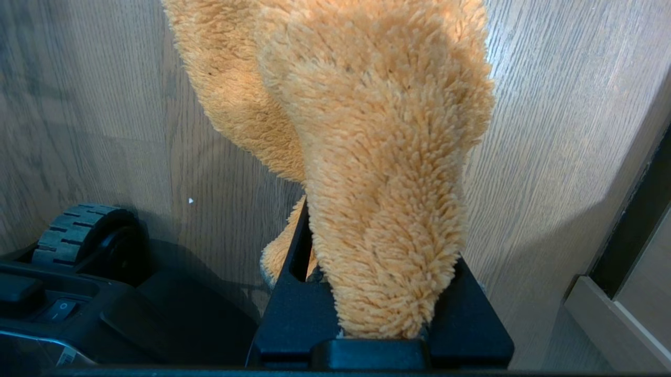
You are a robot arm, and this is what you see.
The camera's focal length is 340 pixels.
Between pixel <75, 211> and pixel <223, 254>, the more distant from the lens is pixel <223, 254>.
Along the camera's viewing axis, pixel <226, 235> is 510 mm out.
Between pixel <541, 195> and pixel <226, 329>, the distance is 472 mm.
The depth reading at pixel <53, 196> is 504 mm.
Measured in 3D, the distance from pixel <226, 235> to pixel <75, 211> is 191 mm.
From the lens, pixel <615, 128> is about 426 mm away.
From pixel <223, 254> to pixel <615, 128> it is 573 mm.
